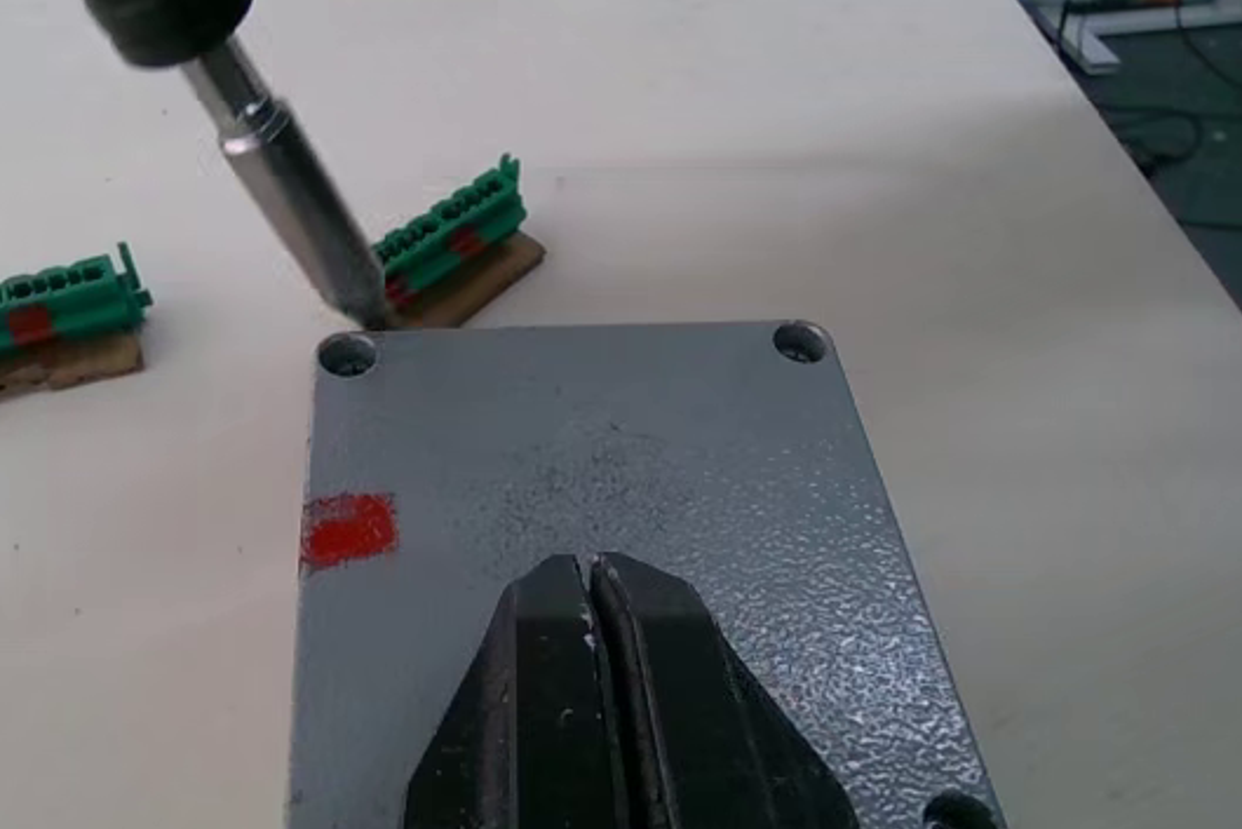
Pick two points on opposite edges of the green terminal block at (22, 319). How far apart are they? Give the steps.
Physical span ≈ 1.4 cm
Endpoints: (11, 278), (30, 346)
Apparent span = sqrt((30 - 11)^2 + (346 - 278)^2) = 71 px
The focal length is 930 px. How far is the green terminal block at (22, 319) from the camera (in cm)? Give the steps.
Distance = focal length * physical span / apparent span = 930 * 1.4 / 71 = 18.3 cm
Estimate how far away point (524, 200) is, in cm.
22.0
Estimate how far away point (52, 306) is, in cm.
18.0
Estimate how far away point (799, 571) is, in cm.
10.6
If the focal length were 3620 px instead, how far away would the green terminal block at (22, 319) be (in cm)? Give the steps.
Distance = focal length * physical span / apparent span = 3620 * 1.4 / 71 = 71.4 cm
